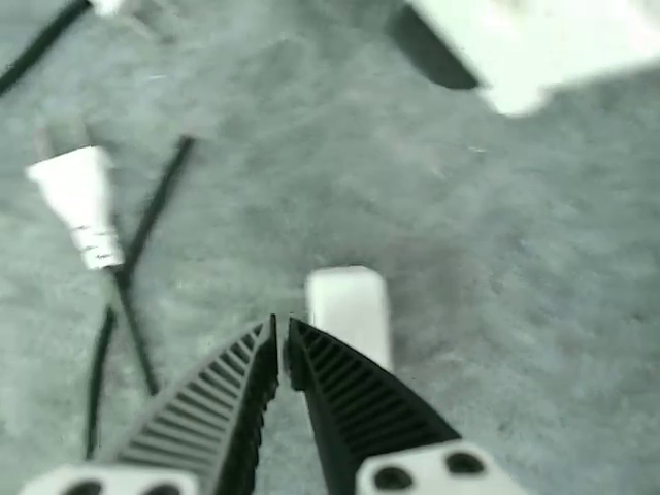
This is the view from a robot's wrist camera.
Does the point at x=133, y=135 lie beyond 89 millimetres of the camera? (Y/N)
Answer:
Y
I'm wondering how far the point at x=442, y=110 is from the point at x=546, y=263.
Answer:
The point at x=546, y=263 and the point at x=442, y=110 sit about 66 millimetres from each other.
Check whether the distance from the camera to the point at x=109, y=262 exceeds 300 millimetres. (Y/N)
Answer:
N
What depth would a depth sensor at the camera report for the point at x=402, y=320?
Answer:
In camera coordinates, the point at x=402, y=320 has a depth of 164 millimetres.
Would you say the point at x=442, y=110 sits under 75 millimetres away from the camera? (Y/N)
Answer:
N
Tell me the distance from the viewpoint to the point at x=654, y=163.
Answer:
Judging by eye, the point at x=654, y=163 is 168 millimetres from the camera.
